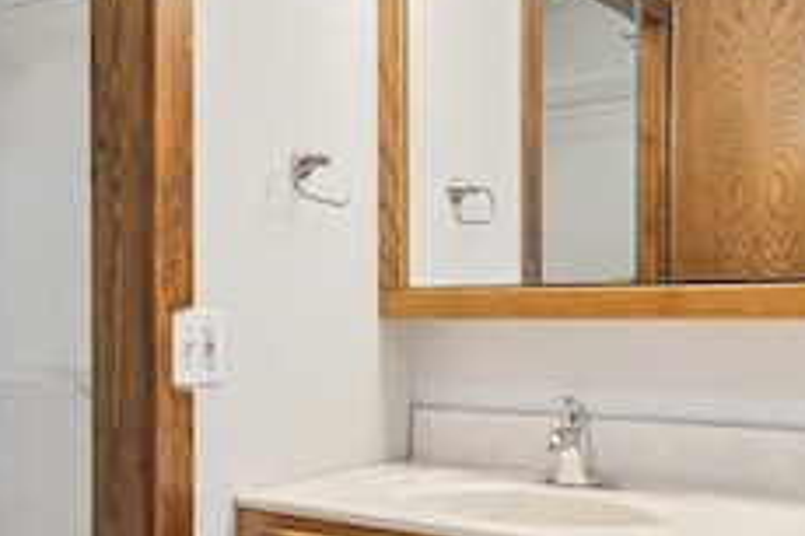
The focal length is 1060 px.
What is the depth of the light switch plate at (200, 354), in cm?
168.3
